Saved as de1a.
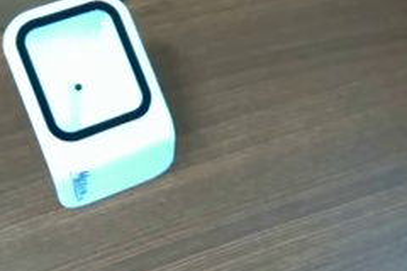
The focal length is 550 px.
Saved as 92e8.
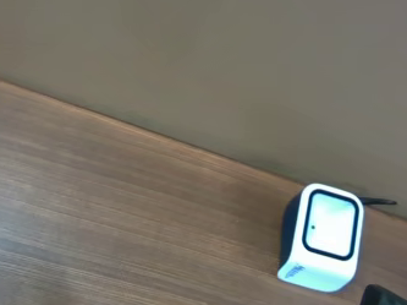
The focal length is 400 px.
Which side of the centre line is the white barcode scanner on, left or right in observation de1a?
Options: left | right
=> left
